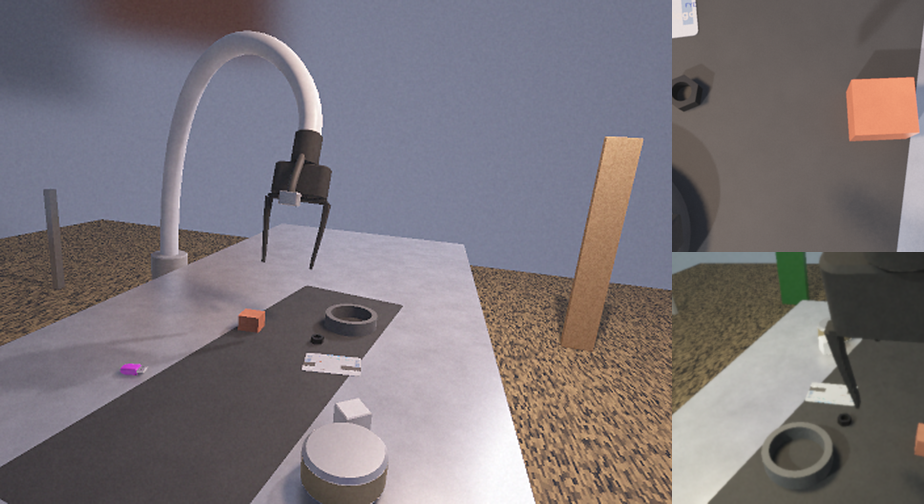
Which of the spot at pixel (761, 24) and the block at (882, 109) is the camera farther from? Answer: spot at pixel (761, 24)
Depth reading at the spot at pixel (854, 229), in inches? Just the number. Answer: 8.0
Estimate the distance between the camera and the spot at pixel (860, 147). Answer in inches. Just the number. Answer: 8.4
Distance between the nut at (675, 89) and the spot at pixel (854, 229) please
Answer in inches. Just the number. Answer: 5.6
What is the distance between the camera and the nut at (675, 89), in inches? Just the number. Answer: 8.6
For this image, determine the depth of the spot at pixel (849, 181). Answer in inches. Just the number. Answer: 8.2
Along the viewing direction, how far away is the spot at pixel (823, 213), in inches? Just the number. Answer: 8.1
